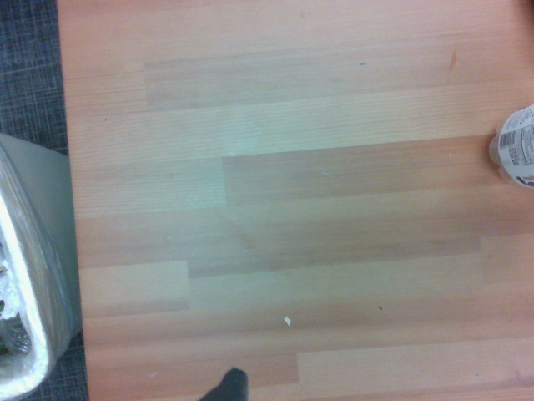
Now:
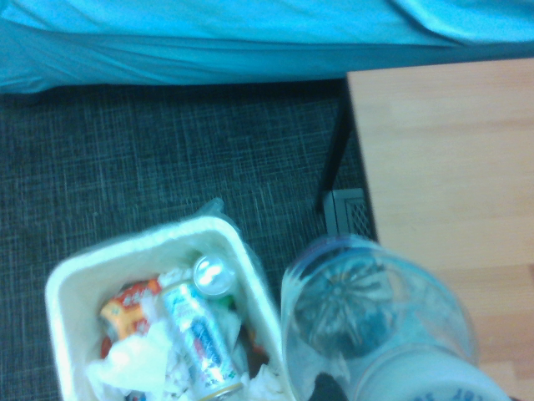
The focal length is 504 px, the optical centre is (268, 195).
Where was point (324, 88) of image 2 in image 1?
out of view
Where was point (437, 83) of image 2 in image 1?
out of view
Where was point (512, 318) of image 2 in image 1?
[212, 206]
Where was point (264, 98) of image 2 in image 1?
out of view
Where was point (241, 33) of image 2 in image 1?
out of view
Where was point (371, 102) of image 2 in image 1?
out of view
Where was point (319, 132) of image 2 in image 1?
out of view
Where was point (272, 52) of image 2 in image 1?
out of view
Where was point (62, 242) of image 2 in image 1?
out of view
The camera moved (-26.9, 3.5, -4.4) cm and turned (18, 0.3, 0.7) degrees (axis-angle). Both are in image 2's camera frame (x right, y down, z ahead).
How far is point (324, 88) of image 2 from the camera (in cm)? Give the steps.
Match in image 1: out of view, so can't triangulate
Estimated depth ≈ 125.9 cm
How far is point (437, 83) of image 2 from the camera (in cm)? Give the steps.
Match in image 1: out of view, so can't triangulate
Estimated depth ≈ 53.9 cm
